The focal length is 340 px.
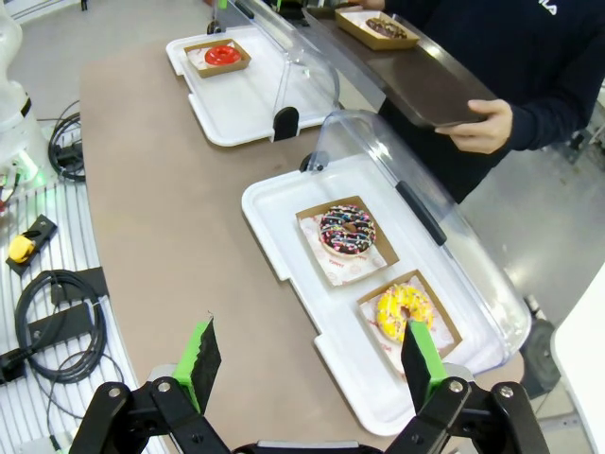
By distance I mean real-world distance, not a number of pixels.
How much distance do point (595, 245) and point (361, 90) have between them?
235.6 centimetres

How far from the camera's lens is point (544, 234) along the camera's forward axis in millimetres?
2038

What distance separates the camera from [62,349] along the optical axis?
51.8 centimetres

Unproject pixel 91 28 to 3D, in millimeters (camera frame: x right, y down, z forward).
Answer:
(-1887, -1830, 2234)

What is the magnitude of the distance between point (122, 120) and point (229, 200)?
1.085ft

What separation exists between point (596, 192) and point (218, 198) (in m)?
3.708

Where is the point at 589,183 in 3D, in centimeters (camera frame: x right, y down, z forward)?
(292.7, -52.2, 258.5)

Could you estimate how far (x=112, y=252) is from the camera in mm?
500

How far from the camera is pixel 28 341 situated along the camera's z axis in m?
0.500

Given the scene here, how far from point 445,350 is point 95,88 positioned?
948 mm

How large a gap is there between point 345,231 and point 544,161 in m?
2.984

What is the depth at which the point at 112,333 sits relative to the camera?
0.562 m

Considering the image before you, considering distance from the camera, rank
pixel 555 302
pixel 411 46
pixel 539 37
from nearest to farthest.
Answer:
pixel 539 37, pixel 411 46, pixel 555 302

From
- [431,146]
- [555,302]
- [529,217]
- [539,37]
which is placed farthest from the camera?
[529,217]

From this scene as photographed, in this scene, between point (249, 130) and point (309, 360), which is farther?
point (249, 130)

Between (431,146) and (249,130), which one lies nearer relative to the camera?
(249,130)

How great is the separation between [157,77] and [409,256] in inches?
28.26

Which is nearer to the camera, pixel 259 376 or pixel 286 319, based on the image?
pixel 259 376

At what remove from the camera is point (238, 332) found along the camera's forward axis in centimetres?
47.5

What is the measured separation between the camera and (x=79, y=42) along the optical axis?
2102 millimetres

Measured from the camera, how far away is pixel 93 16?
237.0 cm

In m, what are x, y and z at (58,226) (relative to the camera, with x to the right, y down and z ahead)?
(-0.566, -0.018, 0.650)

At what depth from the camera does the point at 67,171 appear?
70.3 cm
